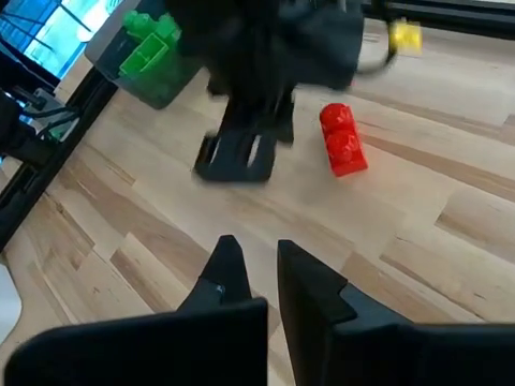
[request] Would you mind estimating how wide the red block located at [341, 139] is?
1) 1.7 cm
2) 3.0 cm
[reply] 2
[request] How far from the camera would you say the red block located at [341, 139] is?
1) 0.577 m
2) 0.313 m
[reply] 2
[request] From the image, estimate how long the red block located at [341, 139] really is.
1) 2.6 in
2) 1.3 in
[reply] 1
